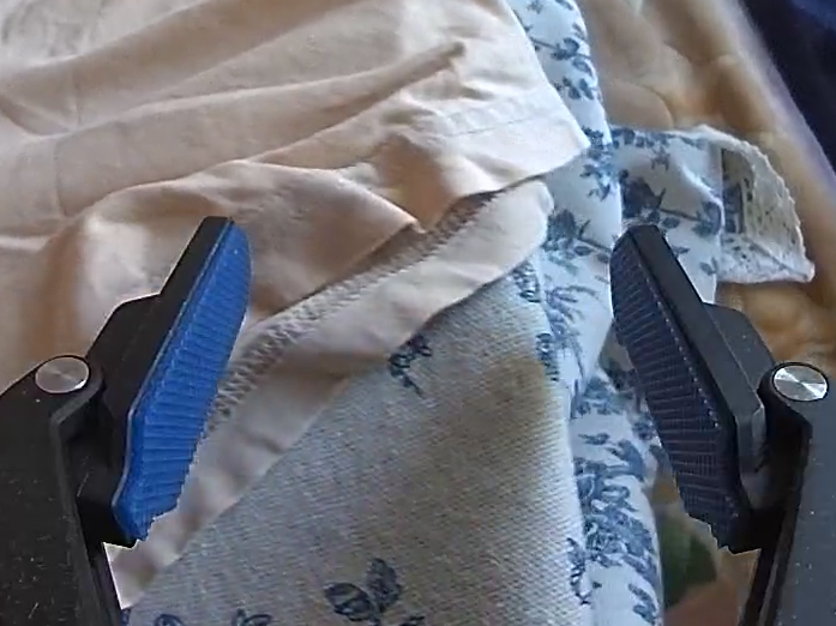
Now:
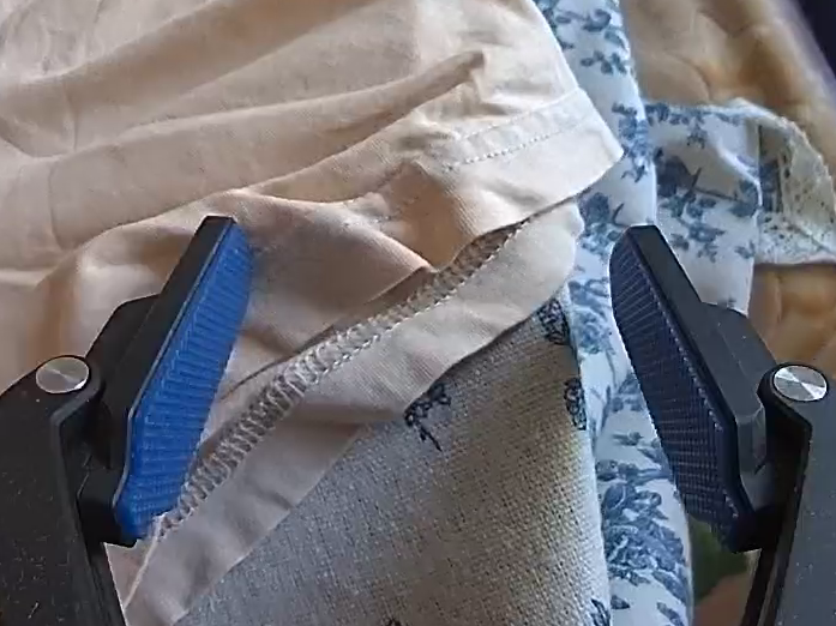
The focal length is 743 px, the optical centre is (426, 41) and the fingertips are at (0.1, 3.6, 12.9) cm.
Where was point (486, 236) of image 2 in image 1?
[466, 199]
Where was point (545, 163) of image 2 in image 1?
[519, 142]
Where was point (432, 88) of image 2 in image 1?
[416, 72]
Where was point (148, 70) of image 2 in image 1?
[150, 56]
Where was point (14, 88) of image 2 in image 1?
[20, 72]
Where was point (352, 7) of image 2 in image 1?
[342, 3]
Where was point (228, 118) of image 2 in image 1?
[227, 98]
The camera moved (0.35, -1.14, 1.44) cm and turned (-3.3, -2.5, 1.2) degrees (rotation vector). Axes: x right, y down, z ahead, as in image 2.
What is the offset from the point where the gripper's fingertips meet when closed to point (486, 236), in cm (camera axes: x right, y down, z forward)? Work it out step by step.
In image 1: (466, 199)
Lens distortion: small
Corrected for the turn = (466, 199) rotated by (3.3, 2.5, -1.2) degrees = (501, 154)
Disparity in y = 154 - 236 = -82 px
Pixels from centre = 154 - 41 = 113 px
Depth = (focal length × move down - pixels from centre × move ahead) / disparity = (743 × (-1.14) - 113 × 1.44) / (-82) = (-847.02 - 162.72) / (-82) = -1009.74 / (-82) = 12.3 cm
Right of the camera = (x - centre x) × depth / focal length = (486 - 426) × 12.3 / 743 = 1.0 cm
Down from the camera = (y - centre y) × depth / focal length = (236 - 41) × 12.3 / 743 = 3.2 cm
From the fingertips = (right, down, depth) - fingertips = (1.0, 3.2, 12.3) - (0.1, 3.6, 12.9) = (0.9, -0.4, -0.6) cm
Is that point where the fingertips would close? yes
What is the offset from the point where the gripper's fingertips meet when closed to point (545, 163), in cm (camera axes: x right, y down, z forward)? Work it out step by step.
In image 1: (519, 142)
Lens distortion: small
Corrected for the turn = (519, 142) rotated by (3.3, 2.5, -1.2) degrees = (553, 97)
Disparity in y = 97 - 163 = -66 px
Pixels from centre = 97 - 41 = 56 px
Depth = (focal length × move down - pixels from centre × move ahead) / disparity = (743 × (-1.14) - 56 × 1.44) / (-66) = (-847.02 - 80.64) / (-66) = -927.66 / (-66) = 14.1 cm
Right of the camera = (x - centre x) × depth / focal length = (545 - 426) × 14.1 / 743 = 2.3 cm
Down from the camera = (y - centre y) × depth / focal length = (163 - 41) × 14.1 / 743 = 2.3 cm
From the fingertips = (right, down, depth) - fingertips = (2.3, 2.3, 14.1) - (0.1, 3.6, 12.9) = (2.2, -1.3, 1.2) cm
Is that point where the fingertips would close? maybe
